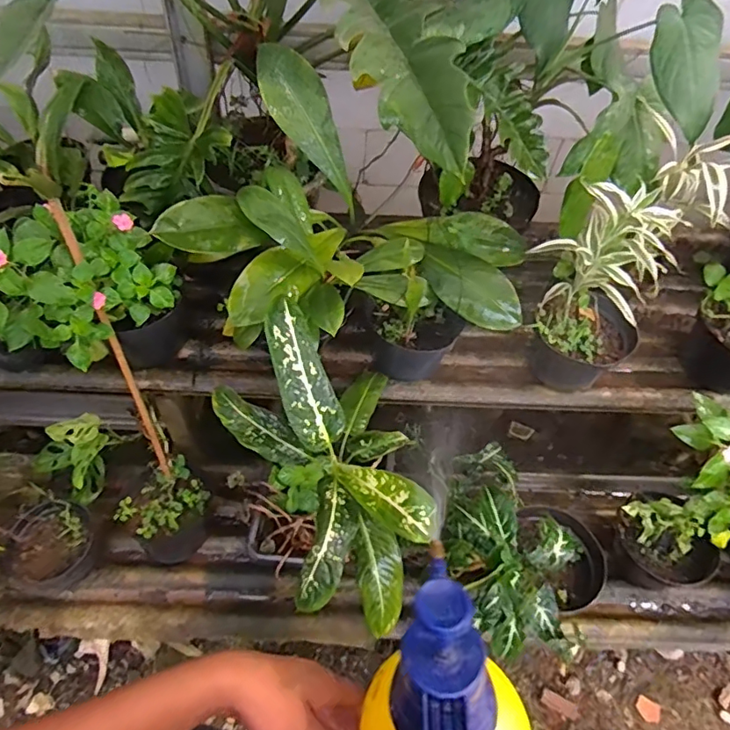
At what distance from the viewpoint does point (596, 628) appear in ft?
3.398

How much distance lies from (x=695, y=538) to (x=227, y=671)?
0.921 m

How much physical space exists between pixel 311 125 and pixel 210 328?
0.432 m

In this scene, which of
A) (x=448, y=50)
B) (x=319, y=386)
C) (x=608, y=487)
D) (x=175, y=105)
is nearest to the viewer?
(x=448, y=50)

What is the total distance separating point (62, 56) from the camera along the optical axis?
1033 millimetres

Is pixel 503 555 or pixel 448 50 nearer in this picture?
pixel 448 50

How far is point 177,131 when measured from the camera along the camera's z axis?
0.890 metres

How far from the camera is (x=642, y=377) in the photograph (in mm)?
1034

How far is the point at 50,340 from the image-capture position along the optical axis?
76.6 centimetres

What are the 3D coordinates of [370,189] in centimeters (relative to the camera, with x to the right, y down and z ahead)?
(1.7, -58.1, 172.2)

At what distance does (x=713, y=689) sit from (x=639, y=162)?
4.381ft

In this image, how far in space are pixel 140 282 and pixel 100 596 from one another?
0.634 m

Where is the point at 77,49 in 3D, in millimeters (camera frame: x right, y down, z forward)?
(-598, -657, 1059)

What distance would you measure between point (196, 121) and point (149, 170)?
4.87 inches

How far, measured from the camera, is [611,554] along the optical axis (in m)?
1.095

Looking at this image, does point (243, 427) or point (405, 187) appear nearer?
point (243, 427)

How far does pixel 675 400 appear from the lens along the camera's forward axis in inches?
39.53

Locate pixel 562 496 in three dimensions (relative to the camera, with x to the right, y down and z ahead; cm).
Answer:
(44.0, 29.1, 121.0)

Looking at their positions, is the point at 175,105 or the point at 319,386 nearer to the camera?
the point at 319,386

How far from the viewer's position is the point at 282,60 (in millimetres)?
840

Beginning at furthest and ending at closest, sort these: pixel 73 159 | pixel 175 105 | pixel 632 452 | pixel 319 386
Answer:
pixel 632 452
pixel 73 159
pixel 175 105
pixel 319 386

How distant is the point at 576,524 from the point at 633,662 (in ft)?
2.264

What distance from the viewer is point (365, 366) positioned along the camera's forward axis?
1.036 m
